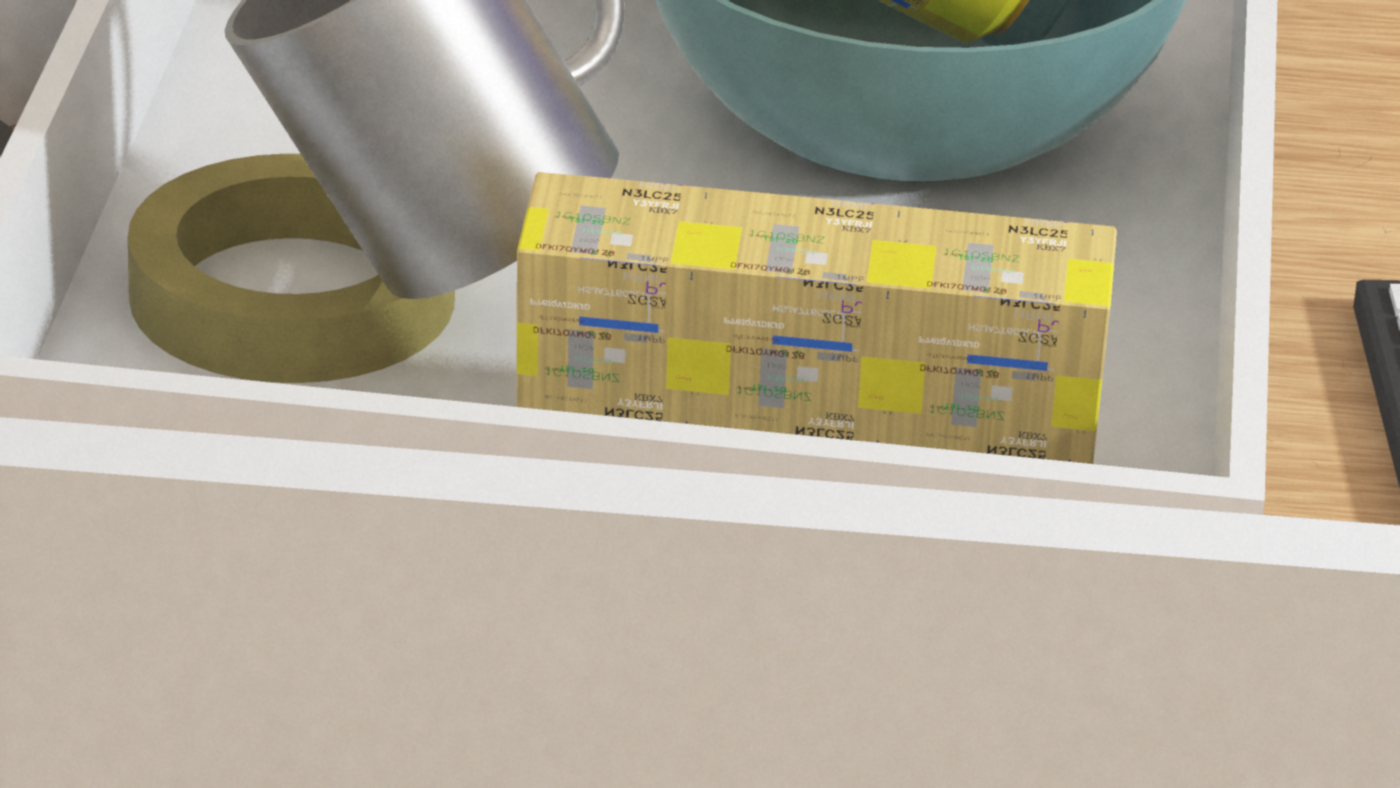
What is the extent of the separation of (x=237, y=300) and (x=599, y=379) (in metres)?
0.14

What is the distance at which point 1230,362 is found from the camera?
146.7 cm

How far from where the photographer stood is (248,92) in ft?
5.58

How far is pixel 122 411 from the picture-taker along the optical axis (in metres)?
1.41

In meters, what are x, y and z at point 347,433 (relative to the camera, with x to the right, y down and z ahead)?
(-0.103, 0.012, 1.400)

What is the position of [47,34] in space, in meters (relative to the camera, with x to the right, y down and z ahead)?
(-0.228, -0.125, 1.671)

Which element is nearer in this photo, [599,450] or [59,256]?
[599,450]

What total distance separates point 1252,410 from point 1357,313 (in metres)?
0.20

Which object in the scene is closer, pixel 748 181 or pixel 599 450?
pixel 599 450

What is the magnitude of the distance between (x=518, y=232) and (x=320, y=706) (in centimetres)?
39.3

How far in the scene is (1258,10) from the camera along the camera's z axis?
1634 mm

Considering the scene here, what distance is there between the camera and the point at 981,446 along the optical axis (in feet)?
4.81

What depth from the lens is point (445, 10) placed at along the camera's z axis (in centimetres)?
147.6

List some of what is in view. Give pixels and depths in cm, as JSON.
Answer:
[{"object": "box", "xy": [813, 316], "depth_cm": 144.1}]

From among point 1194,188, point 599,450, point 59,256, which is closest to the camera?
point 599,450

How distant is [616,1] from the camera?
1547 mm

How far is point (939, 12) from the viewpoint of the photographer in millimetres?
1663

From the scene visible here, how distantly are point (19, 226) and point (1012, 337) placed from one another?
1.035 feet
